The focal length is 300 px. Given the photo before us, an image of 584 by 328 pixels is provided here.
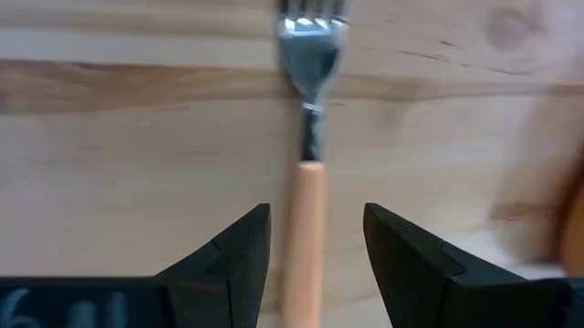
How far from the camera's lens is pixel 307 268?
142mm

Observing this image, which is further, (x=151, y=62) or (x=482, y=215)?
(x=482, y=215)

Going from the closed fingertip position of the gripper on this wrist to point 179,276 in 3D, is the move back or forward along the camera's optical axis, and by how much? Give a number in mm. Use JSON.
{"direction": "back", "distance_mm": 53}

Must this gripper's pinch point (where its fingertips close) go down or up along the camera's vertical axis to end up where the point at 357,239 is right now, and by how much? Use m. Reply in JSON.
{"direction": "down", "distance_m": 0.021}

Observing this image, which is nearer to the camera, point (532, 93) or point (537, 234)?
point (532, 93)

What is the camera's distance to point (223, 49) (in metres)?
0.101

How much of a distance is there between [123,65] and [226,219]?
0.071 metres

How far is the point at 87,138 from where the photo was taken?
0.099m

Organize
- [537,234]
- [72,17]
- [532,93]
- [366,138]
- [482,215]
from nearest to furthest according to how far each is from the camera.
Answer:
[72,17] → [366,138] → [532,93] → [482,215] → [537,234]

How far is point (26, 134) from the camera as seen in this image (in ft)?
0.304

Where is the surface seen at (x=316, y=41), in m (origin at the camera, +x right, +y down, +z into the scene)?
(0.008, -0.046, 0.108)

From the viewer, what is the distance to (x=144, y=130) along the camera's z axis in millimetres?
104

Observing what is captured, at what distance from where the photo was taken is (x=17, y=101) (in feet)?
0.290

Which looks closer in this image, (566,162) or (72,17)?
(72,17)

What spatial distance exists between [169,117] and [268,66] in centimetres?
4.0

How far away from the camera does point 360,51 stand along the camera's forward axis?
118mm

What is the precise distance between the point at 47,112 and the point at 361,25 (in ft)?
0.369

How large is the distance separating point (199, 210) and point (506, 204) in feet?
0.640

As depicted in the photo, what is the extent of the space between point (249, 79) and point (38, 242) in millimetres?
98

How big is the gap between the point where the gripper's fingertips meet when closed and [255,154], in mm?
37

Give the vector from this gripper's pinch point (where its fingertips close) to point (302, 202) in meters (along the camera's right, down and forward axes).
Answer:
(-0.006, -0.003, 0.021)

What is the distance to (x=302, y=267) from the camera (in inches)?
5.57

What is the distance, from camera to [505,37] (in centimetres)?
13.8

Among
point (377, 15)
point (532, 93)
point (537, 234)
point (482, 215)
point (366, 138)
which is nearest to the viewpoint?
point (377, 15)

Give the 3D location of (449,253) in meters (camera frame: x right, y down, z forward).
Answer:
(0.036, 0.020, 0.068)

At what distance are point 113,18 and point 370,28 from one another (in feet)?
0.291

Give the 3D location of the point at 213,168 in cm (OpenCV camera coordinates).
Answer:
(-3.2, 0.1, 11.8)
